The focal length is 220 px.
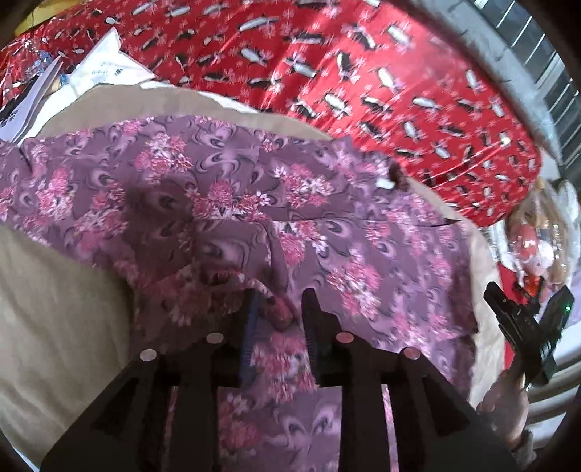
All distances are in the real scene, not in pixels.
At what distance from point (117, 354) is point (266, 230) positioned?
0.514 feet

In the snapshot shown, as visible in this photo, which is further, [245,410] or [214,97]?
[214,97]

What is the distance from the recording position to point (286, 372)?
0.476ft

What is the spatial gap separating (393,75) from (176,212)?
36.7 cm

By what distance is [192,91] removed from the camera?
238 millimetres

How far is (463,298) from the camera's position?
26.5 cm

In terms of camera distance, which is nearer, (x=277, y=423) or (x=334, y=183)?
(x=277, y=423)

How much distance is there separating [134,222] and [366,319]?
0.22 meters

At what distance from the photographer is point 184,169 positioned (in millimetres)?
185

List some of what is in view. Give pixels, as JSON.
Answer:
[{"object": "toy", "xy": [541, 247]}]

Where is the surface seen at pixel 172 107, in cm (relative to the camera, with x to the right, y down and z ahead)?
(-13.1, -15.9, 21.4)

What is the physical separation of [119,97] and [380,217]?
384 mm

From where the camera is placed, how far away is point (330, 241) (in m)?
0.21

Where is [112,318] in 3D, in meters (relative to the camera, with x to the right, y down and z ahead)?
(-0.118, 0.056, 0.117)

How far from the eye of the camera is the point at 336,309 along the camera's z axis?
7.13 inches

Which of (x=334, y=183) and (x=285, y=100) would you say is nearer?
(x=334, y=183)

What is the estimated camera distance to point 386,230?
0.25 metres

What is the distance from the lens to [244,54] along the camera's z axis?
0.870ft
